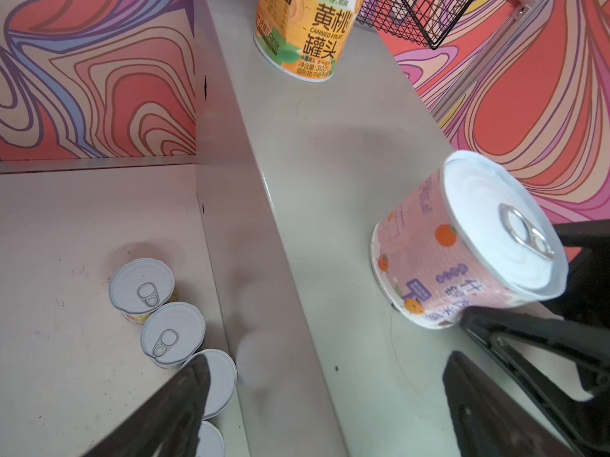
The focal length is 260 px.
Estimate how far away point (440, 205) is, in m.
0.112
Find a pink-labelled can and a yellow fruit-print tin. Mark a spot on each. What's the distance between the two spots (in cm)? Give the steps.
Pink-labelled can: pixel (466, 246), depth ≈ 10.4 cm
Yellow fruit-print tin: pixel (301, 29), depth ≈ 18.4 cm
Gap across the image ≈ 15.9 cm
Depth gap = 18.4 − 10.4 = 8.0 cm
Distance = √(gap across the image² + depth gap²) = √(15.9² + 8.0²) = 17.8 cm
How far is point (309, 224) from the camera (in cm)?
15.1
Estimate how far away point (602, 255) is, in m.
0.145
